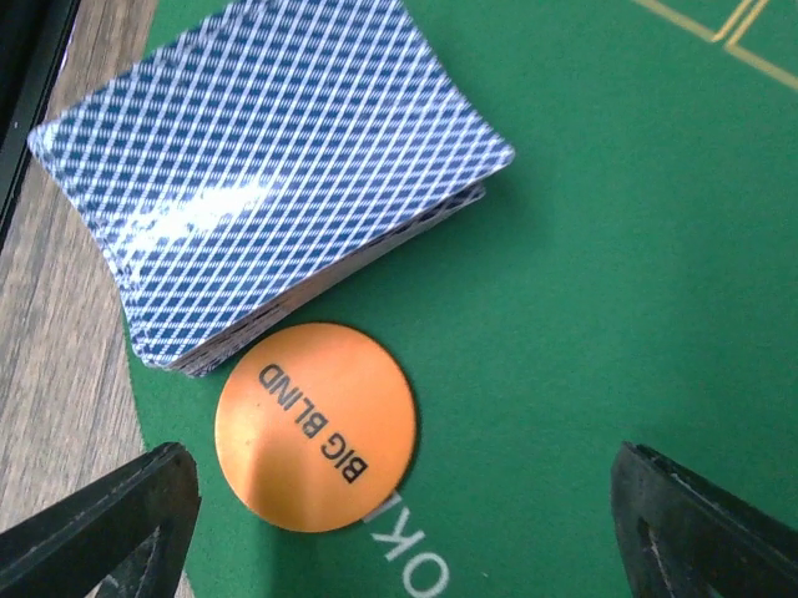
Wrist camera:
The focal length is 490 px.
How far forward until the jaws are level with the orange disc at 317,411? Approx. 2.2 cm.
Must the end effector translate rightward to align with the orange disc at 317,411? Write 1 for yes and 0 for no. 0
